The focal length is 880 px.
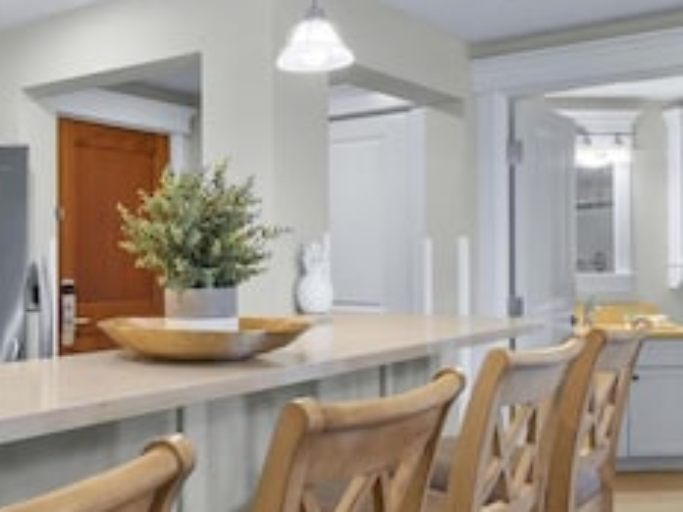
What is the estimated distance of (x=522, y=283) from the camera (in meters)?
4.33

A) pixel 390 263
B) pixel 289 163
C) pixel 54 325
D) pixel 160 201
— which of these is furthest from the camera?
pixel 390 263

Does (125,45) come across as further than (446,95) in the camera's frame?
No

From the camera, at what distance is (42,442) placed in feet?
4.36

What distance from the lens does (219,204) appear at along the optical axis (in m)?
1.60

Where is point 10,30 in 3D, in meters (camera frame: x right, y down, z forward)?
(-1.42, -0.97, 3.61)

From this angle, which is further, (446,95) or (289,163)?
(446,95)

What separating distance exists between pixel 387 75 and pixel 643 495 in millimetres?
2696

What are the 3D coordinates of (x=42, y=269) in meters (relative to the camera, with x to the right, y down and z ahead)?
(-1.31, 0.06, 3.68)

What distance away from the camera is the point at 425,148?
15.5ft

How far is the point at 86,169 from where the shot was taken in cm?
455

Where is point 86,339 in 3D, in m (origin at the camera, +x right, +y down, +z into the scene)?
(-1.32, 0.43, 4.41)

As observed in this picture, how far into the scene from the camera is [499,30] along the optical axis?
160 inches

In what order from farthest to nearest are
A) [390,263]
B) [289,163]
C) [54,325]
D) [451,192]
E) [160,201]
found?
[390,263] → [451,192] → [54,325] → [289,163] → [160,201]

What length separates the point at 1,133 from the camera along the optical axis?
3.63 m

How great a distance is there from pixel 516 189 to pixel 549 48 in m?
0.64

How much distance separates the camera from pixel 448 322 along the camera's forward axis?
8.28 feet

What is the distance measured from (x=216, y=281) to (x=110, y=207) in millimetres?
3344

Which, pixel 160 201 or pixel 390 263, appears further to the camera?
pixel 390 263

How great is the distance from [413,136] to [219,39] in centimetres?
235

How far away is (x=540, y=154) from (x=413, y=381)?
2330 millimetres

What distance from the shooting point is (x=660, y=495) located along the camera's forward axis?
16.1ft

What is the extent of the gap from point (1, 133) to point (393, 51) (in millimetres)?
1680
